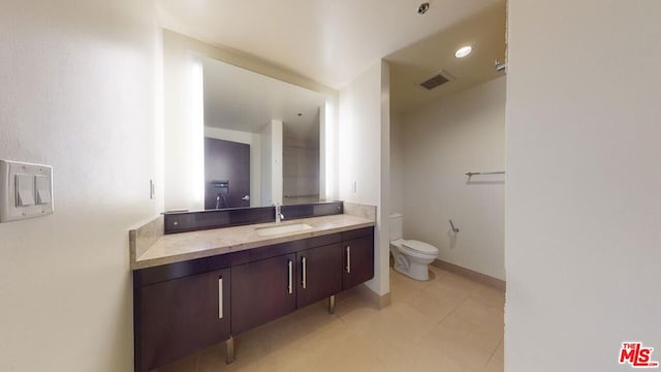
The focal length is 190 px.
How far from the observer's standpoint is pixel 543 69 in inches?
20.7

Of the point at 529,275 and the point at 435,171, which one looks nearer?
the point at 529,275

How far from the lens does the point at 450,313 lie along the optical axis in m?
1.71

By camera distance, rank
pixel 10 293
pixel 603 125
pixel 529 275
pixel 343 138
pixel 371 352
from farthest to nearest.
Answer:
pixel 343 138, pixel 371 352, pixel 529 275, pixel 603 125, pixel 10 293

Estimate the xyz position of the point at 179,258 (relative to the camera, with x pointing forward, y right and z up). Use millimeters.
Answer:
(974, -779, -375)

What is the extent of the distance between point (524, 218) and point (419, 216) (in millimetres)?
2399

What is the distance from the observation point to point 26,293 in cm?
37

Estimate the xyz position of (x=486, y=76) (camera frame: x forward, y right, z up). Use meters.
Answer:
(2.08, 1.72, 1.20)

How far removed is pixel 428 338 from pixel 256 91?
2524 millimetres

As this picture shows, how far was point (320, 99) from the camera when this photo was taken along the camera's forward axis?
7.03 ft

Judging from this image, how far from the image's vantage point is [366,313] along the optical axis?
171 centimetres

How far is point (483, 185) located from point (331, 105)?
2021 mm

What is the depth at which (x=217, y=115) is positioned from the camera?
1.61m

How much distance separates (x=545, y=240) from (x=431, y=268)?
2404 millimetres

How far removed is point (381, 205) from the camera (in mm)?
1799

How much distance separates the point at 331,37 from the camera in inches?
58.7

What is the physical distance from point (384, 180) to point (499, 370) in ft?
4.80

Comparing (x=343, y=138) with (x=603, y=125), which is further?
(x=343, y=138)

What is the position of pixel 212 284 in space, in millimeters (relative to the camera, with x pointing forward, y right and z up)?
(1080, -675, -563)

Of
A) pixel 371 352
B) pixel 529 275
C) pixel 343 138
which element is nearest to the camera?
pixel 529 275

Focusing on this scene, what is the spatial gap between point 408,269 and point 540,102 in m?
2.27

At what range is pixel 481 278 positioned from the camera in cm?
221

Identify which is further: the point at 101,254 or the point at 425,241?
the point at 425,241
